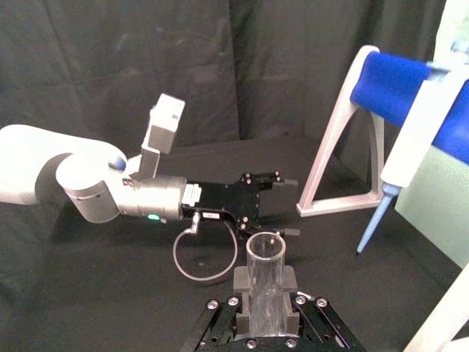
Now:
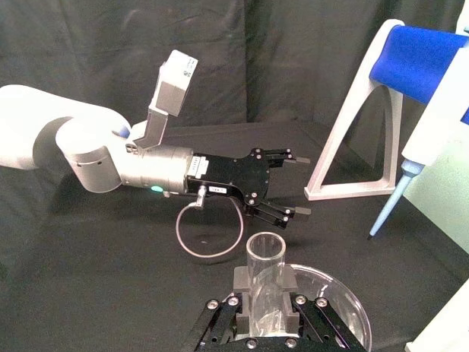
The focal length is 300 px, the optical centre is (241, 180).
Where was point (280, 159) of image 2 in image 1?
[270, 182]
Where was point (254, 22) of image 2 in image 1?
[241, 45]
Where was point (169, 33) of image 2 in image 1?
[160, 60]
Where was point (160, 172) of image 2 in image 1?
[156, 202]
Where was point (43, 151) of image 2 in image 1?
[45, 187]
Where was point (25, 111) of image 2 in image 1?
[27, 150]
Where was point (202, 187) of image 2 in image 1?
[196, 214]
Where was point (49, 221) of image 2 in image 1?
[52, 250]
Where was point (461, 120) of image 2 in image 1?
[432, 144]
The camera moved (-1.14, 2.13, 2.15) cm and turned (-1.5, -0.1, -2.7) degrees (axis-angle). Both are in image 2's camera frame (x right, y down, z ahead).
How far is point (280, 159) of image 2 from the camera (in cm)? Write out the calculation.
Match in image 1: (270, 182)
Lens distortion: small
Without the rotation = (270, 182) rotated by (1.5, 0.1, 2.7) degrees = (271, 176)
Shift in y = 176 - 159 = 17 px
Pixels from centre = 176 - 180 = -4 px
Depth = (focal length × move down - pixels from centre × move ahead) / shift = (300 × 2.13 - (-4) × 2.15) / 17 = (639 - (-8.6)) / 17 = 647.6 / 17 = 38.1 cm
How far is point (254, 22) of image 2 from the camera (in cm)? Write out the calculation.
Match in image 1: (241, 45)
Lens distortion: small
Without the rotation = (241, 45) rotated by (1.5, 0.1, 2.7) degrees = (248, 36)
Shift in y = 36 - 22 = 14 px
Pixels from centre = 36 - 180 = -144 px
Depth = (focal length × move down - pixels from centre × move ahead) / shift = (300 × 2.13 - (-144) × 2.15) / 14 = (639 - (-309.6)) / 14 = 948.6 / 14 = 67.8 cm
